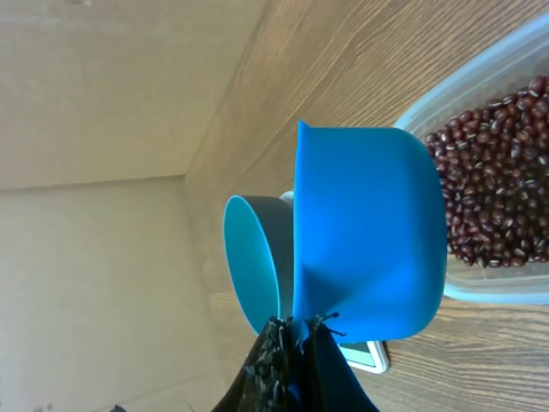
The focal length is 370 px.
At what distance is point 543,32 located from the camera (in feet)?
0.468

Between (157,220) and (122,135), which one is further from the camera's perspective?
(157,220)

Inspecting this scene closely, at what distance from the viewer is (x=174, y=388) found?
43.06 inches

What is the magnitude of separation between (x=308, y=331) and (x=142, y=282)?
110.8 centimetres

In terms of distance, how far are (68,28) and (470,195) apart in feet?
1.676

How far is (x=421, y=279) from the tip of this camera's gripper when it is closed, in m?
0.038

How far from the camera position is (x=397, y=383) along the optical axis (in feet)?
1.228

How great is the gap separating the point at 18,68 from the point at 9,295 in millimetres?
668

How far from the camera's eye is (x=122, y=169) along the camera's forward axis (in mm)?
1015

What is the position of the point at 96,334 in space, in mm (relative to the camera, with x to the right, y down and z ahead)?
(-476, 346, 1037)

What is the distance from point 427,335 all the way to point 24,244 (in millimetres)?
1026

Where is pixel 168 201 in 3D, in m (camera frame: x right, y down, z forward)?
(-0.322, -0.012, 1.171)

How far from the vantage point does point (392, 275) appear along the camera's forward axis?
10.3 cm

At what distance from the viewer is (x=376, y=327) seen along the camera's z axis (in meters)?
0.109

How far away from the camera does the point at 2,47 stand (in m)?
0.496

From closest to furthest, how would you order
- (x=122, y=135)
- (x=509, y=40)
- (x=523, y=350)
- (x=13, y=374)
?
(x=509, y=40) < (x=523, y=350) < (x=122, y=135) < (x=13, y=374)

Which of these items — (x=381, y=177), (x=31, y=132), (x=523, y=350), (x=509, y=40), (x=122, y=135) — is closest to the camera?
(x=381, y=177)

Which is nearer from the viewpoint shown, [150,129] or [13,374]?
[150,129]

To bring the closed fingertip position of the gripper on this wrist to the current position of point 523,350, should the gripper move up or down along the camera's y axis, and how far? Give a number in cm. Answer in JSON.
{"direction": "down", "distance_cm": 6.6}

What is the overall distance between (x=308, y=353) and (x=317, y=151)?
6.2 centimetres

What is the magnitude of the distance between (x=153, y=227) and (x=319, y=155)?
3.596 ft

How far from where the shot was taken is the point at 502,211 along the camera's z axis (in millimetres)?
200

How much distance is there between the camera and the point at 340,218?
0.105 meters

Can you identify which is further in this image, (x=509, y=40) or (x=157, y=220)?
(x=157, y=220)

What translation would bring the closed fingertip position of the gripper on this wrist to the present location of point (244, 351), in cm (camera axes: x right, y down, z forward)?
(-7.7, 30.8, 78.4)

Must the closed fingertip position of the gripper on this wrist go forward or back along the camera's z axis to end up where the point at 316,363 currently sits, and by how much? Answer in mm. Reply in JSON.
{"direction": "back", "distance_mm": 27}

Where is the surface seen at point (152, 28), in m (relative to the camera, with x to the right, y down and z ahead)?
(-0.164, -0.241, 0.513)
